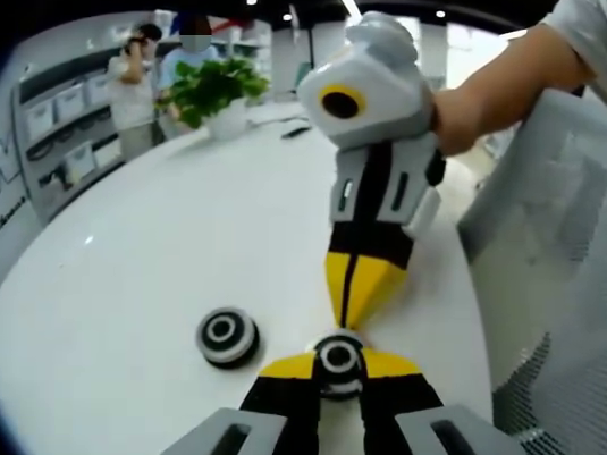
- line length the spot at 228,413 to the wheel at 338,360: 2.9 inches
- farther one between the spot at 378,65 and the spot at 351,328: the spot at 351,328
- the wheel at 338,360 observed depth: 4.5 inches
